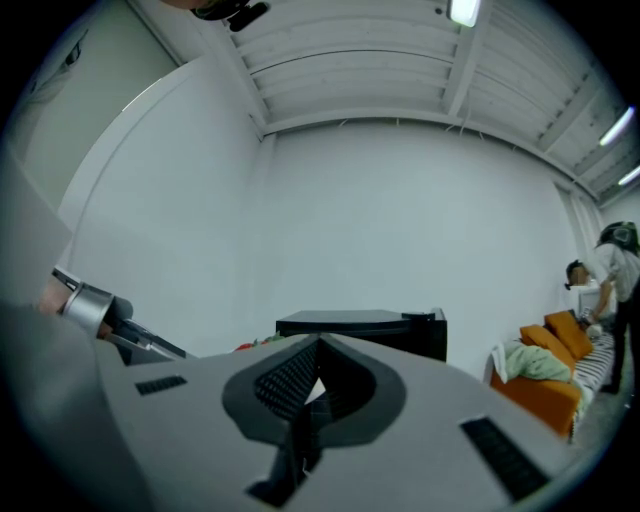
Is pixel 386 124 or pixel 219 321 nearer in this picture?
pixel 219 321

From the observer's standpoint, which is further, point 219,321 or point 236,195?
point 236,195

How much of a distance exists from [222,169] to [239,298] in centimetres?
92.6

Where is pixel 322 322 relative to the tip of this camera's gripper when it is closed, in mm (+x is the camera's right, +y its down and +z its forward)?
(9, 98, 231)

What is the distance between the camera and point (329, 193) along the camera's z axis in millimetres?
1064

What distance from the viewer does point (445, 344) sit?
10.02 inches

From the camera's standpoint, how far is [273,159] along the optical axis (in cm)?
125.4

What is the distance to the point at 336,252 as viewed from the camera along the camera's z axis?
0.959 meters

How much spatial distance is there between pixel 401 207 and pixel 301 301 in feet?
3.046

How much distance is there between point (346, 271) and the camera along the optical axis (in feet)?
3.025

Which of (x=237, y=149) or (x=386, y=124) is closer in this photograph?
(x=237, y=149)

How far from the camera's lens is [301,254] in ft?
3.251

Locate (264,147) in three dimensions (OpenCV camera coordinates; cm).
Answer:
(-57.0, -110.5, 126.4)

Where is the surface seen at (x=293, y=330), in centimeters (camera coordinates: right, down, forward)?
(-6.6, 17.1, 33.3)

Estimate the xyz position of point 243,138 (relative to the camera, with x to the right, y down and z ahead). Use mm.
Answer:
(-682, -1045, 1033)

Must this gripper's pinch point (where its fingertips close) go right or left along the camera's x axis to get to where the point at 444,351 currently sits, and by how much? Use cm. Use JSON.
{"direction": "right", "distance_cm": 28.3}

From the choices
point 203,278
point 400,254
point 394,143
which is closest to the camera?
point 203,278

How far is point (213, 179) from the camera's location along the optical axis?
31.56 inches

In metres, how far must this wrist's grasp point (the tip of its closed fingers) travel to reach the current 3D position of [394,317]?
0.365

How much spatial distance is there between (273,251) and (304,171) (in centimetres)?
71.1

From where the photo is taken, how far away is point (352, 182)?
1.059 metres

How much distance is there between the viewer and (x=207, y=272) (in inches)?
30.74

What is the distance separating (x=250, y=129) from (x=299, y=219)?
1088 mm

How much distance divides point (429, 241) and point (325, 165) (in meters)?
0.980

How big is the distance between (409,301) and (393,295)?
4.30 inches

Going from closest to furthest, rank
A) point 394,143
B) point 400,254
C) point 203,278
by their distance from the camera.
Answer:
point 203,278 → point 400,254 → point 394,143

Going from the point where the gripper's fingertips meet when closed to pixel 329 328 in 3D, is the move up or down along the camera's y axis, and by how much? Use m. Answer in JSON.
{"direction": "down", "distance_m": 0.110}
